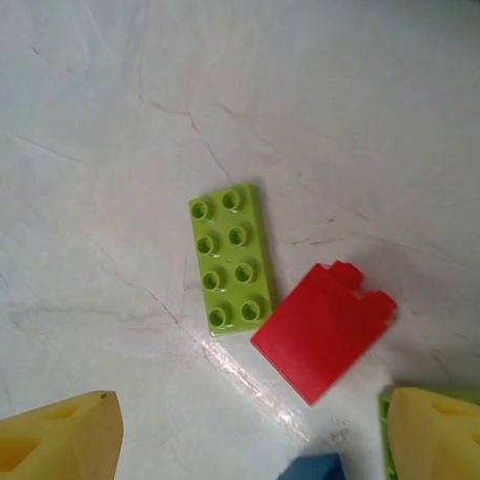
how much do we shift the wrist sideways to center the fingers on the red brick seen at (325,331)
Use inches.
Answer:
From here, 1.0 in right.
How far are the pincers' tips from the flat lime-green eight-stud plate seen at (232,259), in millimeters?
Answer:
The fingertips are 94 mm from the flat lime-green eight-stud plate seen at (232,259).
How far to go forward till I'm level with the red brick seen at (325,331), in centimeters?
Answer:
4.6 cm more.
